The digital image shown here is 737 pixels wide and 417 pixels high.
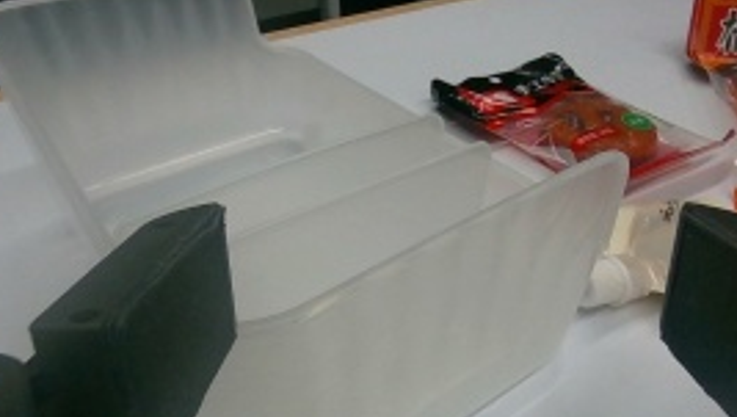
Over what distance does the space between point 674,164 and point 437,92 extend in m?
0.146

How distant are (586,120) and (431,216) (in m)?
0.151

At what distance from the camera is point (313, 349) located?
116 mm

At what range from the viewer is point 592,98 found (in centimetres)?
35.4

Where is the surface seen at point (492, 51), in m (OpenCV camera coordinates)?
(0.098, -0.122, 0.472)

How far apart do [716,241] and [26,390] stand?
95 millimetres

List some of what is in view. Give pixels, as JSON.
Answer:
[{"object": "clear plastic container", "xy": [376, 272]}]

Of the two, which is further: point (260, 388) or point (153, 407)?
point (260, 388)

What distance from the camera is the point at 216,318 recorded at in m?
0.094

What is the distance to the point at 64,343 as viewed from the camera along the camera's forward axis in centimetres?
6.6

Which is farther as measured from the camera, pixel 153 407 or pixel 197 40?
pixel 197 40

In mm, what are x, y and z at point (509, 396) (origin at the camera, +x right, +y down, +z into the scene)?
(49, 65, 200)

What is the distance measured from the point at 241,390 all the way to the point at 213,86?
0.771 feet

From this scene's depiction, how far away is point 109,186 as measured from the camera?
31.0 cm

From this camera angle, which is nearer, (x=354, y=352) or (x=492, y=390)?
(x=354, y=352)

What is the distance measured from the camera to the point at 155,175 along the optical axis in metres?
0.323

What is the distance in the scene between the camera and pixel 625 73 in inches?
17.02

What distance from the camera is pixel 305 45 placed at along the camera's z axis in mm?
482
